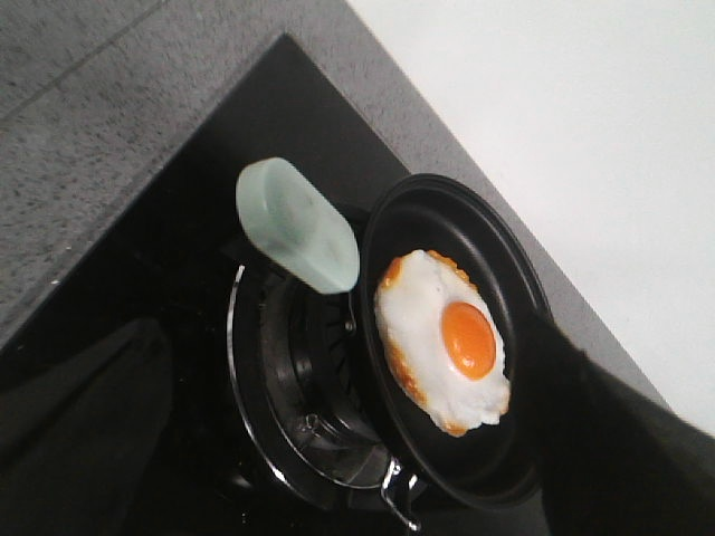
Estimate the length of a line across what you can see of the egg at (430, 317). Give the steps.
True size ≈ 9.5 cm
Edges: (404, 256), (477, 427)
Size in pixels = √((477 - 404)² + (427 - 256)²) = 186 px
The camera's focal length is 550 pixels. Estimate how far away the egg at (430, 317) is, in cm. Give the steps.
Depth = focal length × true size / size in pixels = 550 × 9.5 / 186 = 28.1 cm
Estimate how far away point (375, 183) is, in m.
0.402
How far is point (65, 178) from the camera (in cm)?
24.3
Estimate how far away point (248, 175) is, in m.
0.168
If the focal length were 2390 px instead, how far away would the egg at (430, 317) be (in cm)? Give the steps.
Depth = focal length × true size / size in pixels = 2390 × 9.5 / 186 = 122.1 cm
